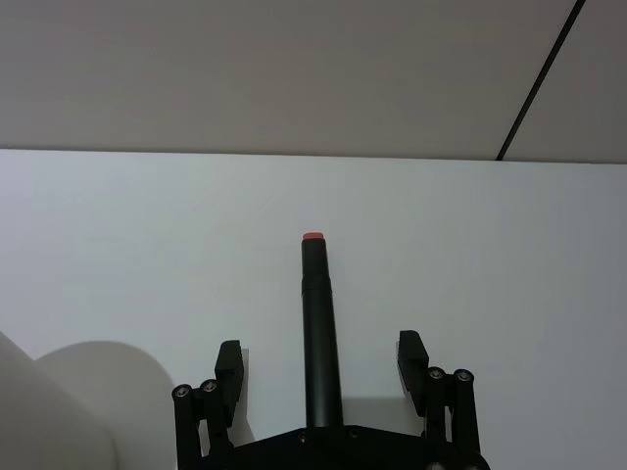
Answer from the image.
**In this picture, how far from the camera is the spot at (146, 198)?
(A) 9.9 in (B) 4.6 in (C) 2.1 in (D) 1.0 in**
A

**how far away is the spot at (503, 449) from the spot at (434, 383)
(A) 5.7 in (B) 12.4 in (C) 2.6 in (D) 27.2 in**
C

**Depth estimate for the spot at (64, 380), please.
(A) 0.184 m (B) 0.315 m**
A

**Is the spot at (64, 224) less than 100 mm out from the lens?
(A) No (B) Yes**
A

